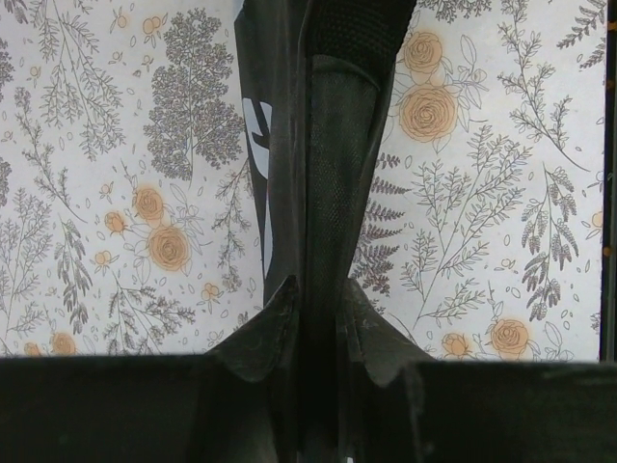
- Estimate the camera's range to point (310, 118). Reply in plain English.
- Looks like 10.3 cm.
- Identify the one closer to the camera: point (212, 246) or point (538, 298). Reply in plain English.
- Point (538, 298).
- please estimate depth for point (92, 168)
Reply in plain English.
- Looks like 36.9 cm.
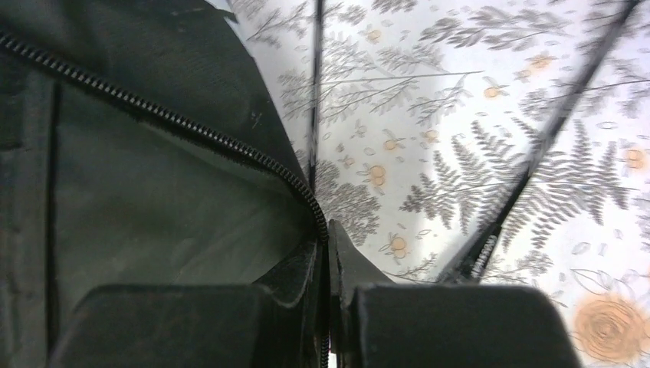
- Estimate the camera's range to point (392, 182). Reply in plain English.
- Looks like 26.7 cm.
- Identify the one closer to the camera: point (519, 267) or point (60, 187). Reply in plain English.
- Point (60, 187).
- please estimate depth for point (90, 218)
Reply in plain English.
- Looks like 20.5 cm.
